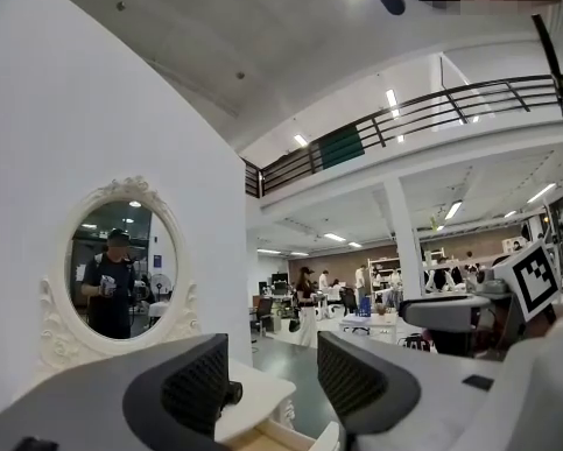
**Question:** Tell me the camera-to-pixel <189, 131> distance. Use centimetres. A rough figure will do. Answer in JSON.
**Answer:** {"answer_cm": 94}

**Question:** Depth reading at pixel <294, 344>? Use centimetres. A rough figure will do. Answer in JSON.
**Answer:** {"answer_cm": 305}

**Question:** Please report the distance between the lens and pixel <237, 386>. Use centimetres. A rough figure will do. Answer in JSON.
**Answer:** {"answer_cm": 43}

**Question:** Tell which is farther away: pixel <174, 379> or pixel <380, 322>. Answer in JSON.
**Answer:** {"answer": "pixel <380, 322>"}

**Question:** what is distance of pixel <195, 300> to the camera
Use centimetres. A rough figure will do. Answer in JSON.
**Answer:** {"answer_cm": 72}

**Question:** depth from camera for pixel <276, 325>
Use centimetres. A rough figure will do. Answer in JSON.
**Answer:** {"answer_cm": 399}

